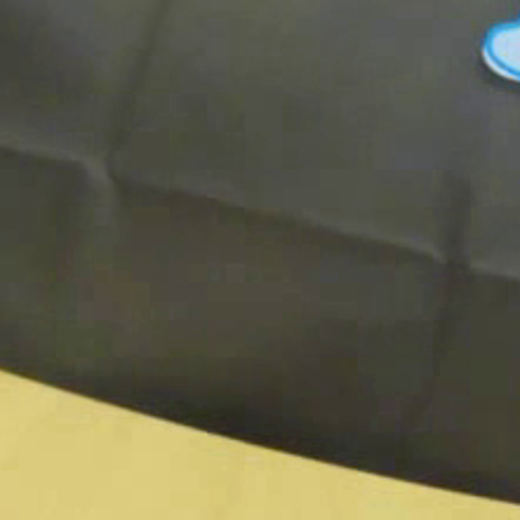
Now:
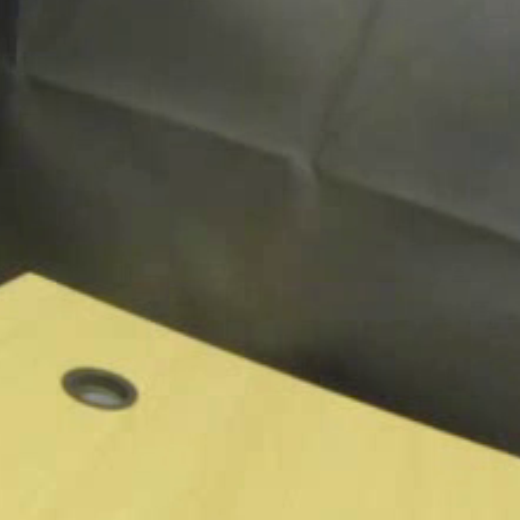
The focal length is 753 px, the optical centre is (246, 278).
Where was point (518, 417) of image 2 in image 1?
[366, 424]
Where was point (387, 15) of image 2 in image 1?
[177, 1]
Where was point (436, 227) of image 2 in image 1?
[248, 225]
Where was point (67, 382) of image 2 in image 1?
out of view
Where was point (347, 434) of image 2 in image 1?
[152, 460]
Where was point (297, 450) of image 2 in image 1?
[87, 484]
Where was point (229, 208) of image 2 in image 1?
[28, 223]
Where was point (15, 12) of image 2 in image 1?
out of view
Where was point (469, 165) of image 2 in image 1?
[277, 155]
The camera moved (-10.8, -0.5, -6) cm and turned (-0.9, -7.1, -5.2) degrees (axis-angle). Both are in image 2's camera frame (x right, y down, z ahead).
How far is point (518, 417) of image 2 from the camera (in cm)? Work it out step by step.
In image 1: (366, 424)
Lens distortion: too large to triangulate
Estimated depth ≈ 82.4 cm
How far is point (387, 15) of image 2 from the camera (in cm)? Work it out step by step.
In image 1: (177, 1)
Lens distortion: too large to triangulate
Estimated depth ≈ 78.8 cm
